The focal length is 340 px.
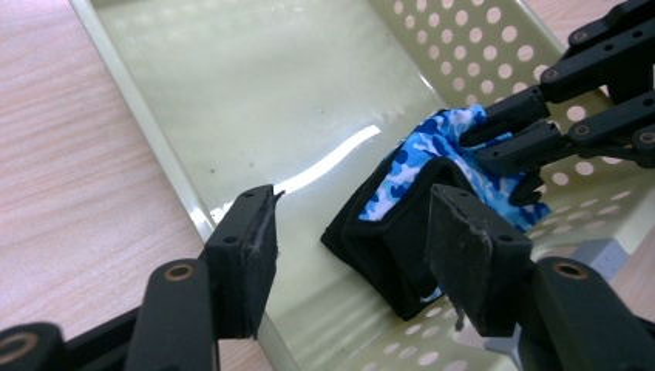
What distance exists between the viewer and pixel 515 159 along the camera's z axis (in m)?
0.172

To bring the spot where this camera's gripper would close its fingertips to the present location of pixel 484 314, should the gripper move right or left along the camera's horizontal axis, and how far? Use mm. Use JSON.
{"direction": "right", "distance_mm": 24}

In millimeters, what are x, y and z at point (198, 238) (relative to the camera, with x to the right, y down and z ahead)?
(-69, 28, 177)

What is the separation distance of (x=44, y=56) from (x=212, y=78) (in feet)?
0.297

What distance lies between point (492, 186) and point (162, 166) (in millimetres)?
165

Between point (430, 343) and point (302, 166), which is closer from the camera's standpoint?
point (430, 343)

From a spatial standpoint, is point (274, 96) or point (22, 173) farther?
point (274, 96)

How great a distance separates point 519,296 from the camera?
0.069 meters

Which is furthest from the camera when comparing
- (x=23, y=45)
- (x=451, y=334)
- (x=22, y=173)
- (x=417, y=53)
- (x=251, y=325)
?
(x=417, y=53)

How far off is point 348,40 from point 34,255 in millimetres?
231

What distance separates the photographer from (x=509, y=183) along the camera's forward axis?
0.609 ft

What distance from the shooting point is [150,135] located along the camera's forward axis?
4.48 inches

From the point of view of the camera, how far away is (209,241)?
0.240ft

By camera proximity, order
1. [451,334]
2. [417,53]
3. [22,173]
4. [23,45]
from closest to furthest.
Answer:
[451,334], [22,173], [23,45], [417,53]

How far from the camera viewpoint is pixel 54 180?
0.168m

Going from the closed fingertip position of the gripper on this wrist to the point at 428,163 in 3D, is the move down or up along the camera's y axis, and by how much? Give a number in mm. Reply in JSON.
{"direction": "up", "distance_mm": 19}

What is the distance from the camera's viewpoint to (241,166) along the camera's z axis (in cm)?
19.7

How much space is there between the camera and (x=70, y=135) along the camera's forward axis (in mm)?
178

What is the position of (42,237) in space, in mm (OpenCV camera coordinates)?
(-136, 25, 159)

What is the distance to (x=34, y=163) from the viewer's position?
0.169 m

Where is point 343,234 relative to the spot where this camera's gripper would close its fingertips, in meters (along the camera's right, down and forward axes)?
(-0.001, 0.018, 0.061)

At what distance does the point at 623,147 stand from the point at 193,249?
0.681ft

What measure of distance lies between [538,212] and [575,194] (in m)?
0.029

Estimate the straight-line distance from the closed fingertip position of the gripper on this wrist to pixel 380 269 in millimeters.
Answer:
75

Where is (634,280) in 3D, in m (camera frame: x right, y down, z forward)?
(0.230, 0.071, 0.250)

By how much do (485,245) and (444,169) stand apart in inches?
4.12

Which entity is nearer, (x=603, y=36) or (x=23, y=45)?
(x=603, y=36)
